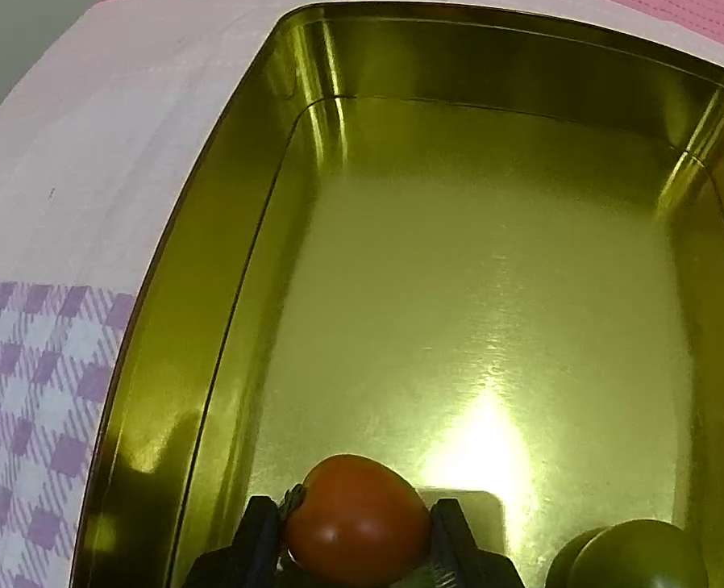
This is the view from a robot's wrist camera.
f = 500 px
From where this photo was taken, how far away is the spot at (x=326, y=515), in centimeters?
I'd estimate 9.5 centimeters.

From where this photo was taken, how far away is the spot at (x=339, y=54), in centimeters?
I'd estimate 17.6 centimeters.

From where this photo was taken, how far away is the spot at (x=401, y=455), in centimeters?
I'd estimate 12.9 centimeters.

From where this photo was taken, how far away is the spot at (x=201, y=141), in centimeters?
I'd estimate 19.8 centimeters.

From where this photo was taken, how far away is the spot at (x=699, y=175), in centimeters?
I'd estimate 16.8 centimeters.

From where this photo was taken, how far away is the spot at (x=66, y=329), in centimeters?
I'd estimate 16.0 centimeters.

